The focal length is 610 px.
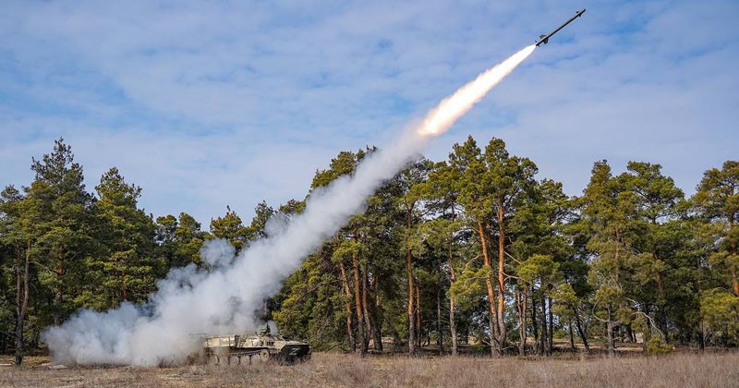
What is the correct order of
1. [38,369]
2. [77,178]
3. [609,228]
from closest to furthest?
[38,369], [609,228], [77,178]

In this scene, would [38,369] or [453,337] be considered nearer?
[38,369]

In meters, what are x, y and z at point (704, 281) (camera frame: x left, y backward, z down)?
(-20.43, -37.16, 5.32)

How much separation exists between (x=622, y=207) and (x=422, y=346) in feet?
82.8

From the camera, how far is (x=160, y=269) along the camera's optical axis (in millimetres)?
45500

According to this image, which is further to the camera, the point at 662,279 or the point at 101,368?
the point at 662,279

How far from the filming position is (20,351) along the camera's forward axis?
113 ft

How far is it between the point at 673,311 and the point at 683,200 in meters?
7.31

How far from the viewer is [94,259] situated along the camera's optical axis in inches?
1651

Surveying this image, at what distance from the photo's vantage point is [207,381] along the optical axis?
22.5 m

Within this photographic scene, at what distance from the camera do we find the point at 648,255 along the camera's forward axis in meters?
33.2

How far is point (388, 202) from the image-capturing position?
40.9 meters

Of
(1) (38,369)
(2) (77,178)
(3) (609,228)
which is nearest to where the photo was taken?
(1) (38,369)

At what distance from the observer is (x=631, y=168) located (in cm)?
4009

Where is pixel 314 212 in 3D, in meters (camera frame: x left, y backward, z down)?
(3.39, -37.56, 1.17)

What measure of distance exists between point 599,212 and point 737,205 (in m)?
7.08

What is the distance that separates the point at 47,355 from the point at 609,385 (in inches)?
1682

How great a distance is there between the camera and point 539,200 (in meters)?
38.8

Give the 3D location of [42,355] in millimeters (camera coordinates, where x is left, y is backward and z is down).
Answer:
(24609, -45906, 12148)

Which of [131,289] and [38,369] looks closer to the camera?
[38,369]

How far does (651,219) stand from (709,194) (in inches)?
180

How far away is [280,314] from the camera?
40250 mm

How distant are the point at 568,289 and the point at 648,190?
1060 centimetres
